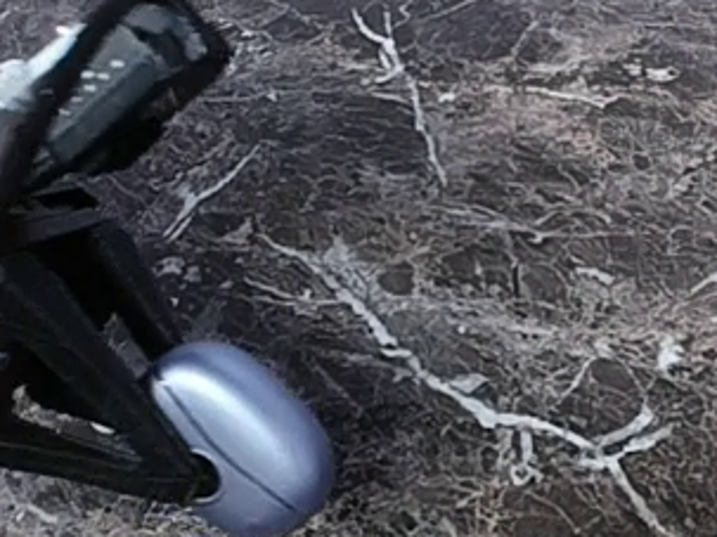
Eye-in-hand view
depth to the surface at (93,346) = 21.3 cm.
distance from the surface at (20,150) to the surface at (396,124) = 23.3 cm.
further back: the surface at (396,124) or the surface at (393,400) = The surface at (396,124).
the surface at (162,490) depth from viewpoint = 21.7 cm.
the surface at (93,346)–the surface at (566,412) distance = 16.2 cm.
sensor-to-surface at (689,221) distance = 31.7 cm.
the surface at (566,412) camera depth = 27.7 cm.
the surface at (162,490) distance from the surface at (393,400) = 10.7 cm.
